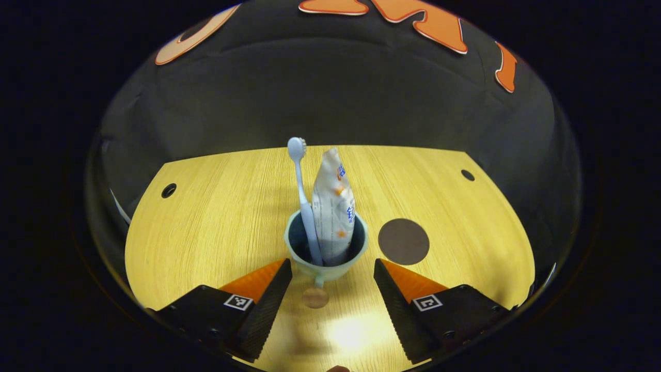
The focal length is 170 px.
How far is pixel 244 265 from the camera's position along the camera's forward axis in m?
0.215

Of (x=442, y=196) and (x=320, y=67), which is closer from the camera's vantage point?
(x=320, y=67)

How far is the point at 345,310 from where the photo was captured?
174mm

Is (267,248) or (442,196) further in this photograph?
(442,196)

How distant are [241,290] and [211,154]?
0.486 m

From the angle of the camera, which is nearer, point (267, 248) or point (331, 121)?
point (267, 248)

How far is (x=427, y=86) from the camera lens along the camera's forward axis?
0.280 m

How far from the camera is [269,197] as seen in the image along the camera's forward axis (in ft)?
1.059

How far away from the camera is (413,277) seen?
0.326 ft

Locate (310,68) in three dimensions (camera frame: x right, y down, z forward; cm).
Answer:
(-3.8, -27.3, 24.4)

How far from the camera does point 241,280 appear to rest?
9.3 cm

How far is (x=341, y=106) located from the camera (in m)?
0.335

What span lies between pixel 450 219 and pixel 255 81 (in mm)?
544

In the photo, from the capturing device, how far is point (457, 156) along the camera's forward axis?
1.580ft

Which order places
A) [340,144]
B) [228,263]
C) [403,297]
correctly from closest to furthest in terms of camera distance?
[403,297], [228,263], [340,144]

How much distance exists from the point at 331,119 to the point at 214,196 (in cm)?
34.6

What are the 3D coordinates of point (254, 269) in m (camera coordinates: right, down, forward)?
(-0.119, 0.145, 0.212)

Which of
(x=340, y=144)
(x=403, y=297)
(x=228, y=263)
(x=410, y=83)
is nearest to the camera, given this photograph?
(x=403, y=297)

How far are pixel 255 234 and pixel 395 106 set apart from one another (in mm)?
443

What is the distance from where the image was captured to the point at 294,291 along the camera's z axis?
0.192 meters

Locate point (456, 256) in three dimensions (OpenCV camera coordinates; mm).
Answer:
(247, 149, 225)

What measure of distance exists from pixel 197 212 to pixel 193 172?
0.175 metres

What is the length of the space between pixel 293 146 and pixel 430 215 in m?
0.318
